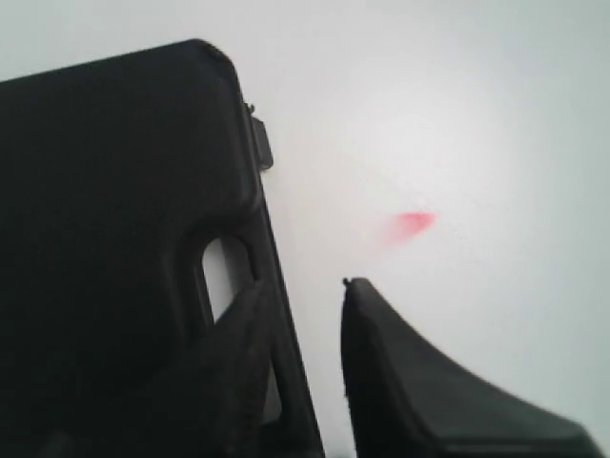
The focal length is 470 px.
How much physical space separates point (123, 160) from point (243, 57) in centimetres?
9.7

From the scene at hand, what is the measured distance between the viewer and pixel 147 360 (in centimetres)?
19.9

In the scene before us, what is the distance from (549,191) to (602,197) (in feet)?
0.103

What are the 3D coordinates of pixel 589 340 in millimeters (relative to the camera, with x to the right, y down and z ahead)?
(157, 73, 261)

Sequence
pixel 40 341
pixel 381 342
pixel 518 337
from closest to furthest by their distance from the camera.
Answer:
pixel 381 342, pixel 40 341, pixel 518 337

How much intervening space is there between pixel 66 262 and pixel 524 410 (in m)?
0.190

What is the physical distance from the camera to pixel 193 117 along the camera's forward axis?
0.680 ft

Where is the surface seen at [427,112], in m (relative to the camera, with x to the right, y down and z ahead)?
(0.070, -0.054, 0.266)

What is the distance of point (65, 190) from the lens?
0.667 ft

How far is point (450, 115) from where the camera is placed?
0.874ft

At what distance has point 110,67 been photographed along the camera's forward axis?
0.688ft

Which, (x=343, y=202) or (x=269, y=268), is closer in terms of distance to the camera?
(x=269, y=268)

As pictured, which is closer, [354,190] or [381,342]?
[381,342]

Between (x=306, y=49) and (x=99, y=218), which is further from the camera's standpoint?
(x=306, y=49)

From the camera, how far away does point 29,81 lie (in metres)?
0.210

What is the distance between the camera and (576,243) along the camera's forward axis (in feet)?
0.870

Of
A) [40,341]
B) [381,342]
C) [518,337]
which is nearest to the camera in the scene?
[381,342]

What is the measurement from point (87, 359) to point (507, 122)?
0.803 feet

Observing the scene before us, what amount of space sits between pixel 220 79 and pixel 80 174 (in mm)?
73

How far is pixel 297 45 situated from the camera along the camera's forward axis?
0.266 meters

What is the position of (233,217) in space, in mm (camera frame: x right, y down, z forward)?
(-31, 4, 205)

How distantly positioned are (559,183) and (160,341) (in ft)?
0.744

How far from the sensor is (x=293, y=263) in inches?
10.05
